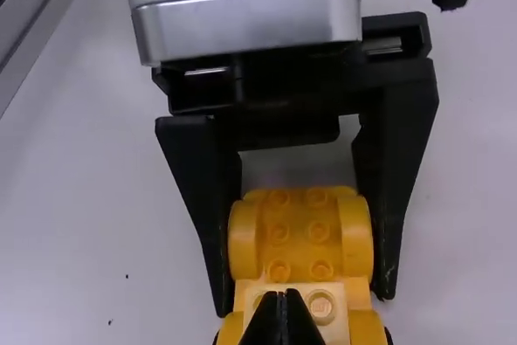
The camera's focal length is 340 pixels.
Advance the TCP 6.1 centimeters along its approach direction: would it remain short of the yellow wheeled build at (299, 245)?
No

